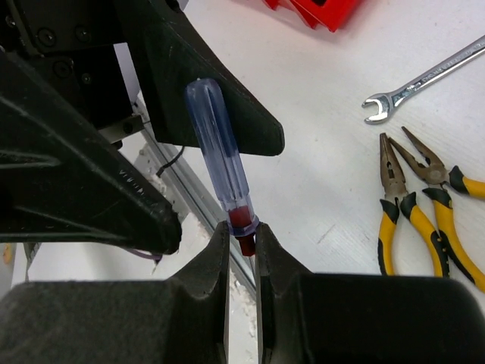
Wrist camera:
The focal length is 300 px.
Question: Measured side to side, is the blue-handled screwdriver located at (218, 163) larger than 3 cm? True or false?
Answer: False

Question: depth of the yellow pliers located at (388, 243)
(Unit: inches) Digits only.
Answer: 11.2

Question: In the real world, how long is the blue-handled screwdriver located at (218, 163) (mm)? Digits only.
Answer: 82

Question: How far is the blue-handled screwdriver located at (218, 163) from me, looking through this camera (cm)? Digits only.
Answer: 12.6

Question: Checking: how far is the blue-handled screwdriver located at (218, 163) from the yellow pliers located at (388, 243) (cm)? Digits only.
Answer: 22.5

